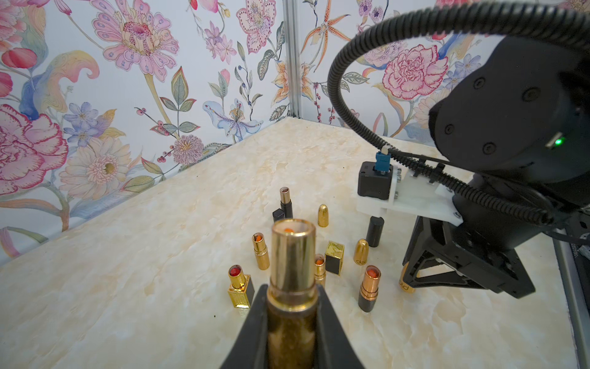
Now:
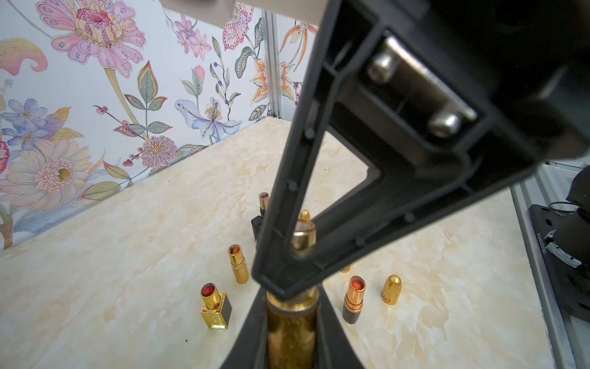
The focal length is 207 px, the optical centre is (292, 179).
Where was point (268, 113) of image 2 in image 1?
[288, 114]
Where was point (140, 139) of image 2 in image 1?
[172, 137]
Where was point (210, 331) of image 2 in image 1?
[235, 310]
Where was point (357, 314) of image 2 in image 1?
[372, 301]
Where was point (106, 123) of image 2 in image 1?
[144, 123]
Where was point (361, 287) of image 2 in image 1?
[377, 275]
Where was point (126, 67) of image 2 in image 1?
[162, 72]
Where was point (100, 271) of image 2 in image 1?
[140, 253]
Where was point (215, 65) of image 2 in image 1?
[239, 68]
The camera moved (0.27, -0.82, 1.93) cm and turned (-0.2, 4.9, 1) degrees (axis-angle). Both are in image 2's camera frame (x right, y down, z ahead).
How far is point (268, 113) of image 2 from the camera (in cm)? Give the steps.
Same point in image 1: (288, 114)
Lens distortion: small
Corrected for the turn = (288, 114) rotated by (0.2, -4.9, -1) degrees = (269, 113)
Shift in x = 269 - 268 = 1 px, too small to triangulate
Depth by eye: about 87.4 cm
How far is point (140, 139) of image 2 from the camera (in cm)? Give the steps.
Same point in image 1: (172, 137)
Lens distortion: small
Corrected for the turn = (172, 137) rotated by (0.2, -4.9, -1) degrees = (146, 136)
Shift in x = 146 - 140 = 6 px, too small to triangulate
Depth by eye: about 50.6 cm
